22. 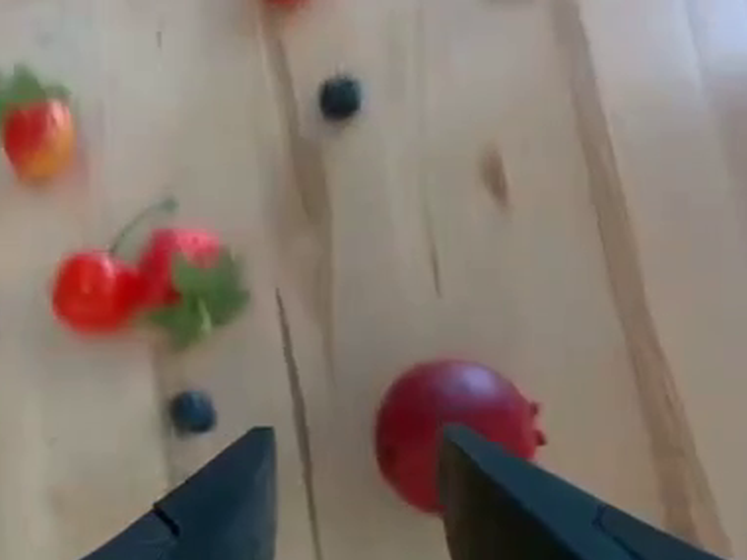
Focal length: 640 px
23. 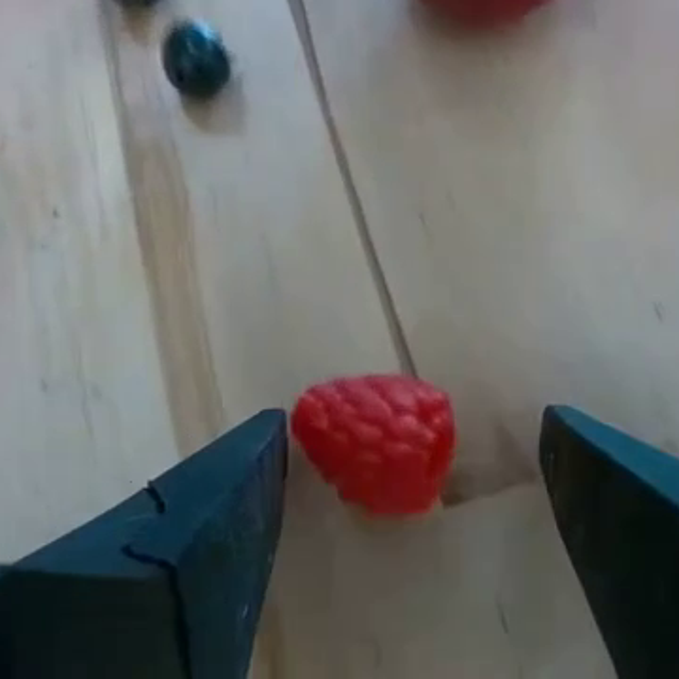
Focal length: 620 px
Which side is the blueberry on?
left
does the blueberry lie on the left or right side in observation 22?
left
